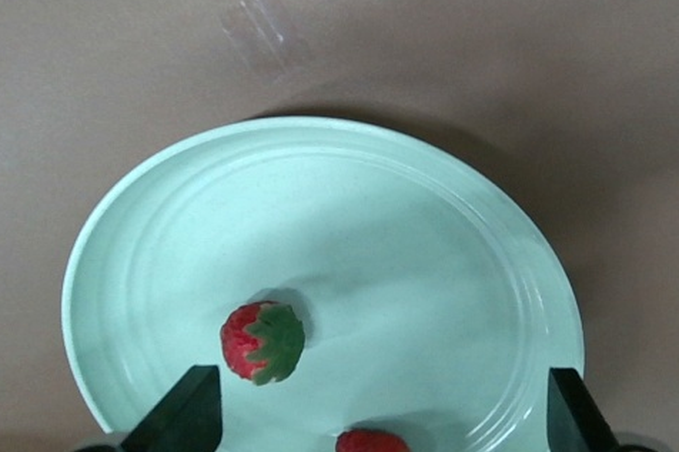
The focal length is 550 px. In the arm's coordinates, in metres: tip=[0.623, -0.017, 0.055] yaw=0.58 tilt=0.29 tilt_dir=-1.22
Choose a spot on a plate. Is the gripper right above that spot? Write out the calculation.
Plate: pixel (390, 223)
Going straight down, the gripper lands at: (403, 278)
Offset right in the image ~ -0.005 m
Offset up in the image ~ 0.024 m
Image right, in the arm's axes = (cos(yaw), sin(yaw)) = (cos(0.58), sin(0.58)) = (0.836, 0.548)
Image up, in the arm's axes = (-sin(yaw), cos(yaw)) = (-0.548, 0.836)
Move = offset right * image right + offset up * image up = -0.005 * (0.836, 0.548) + 0.024 * (-0.548, 0.836) = (-0.017, 0.017) m
New position = tip + move = (0.623, -0.017) + (-0.017, 0.017) = (0.606, 0.000) m
Length of the move = sqrt((-0.017)**2 + 0.017**2) = 0.024 m
Lined up (within 0.02 m)? 0.024 >= 0.02, so no
